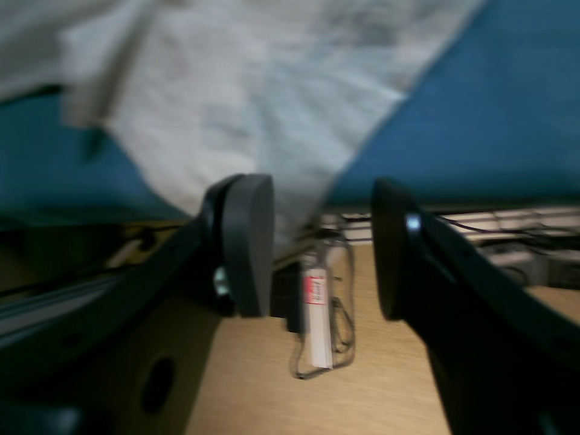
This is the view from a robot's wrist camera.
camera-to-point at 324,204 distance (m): 0.155
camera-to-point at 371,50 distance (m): 0.138
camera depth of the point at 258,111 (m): 0.160
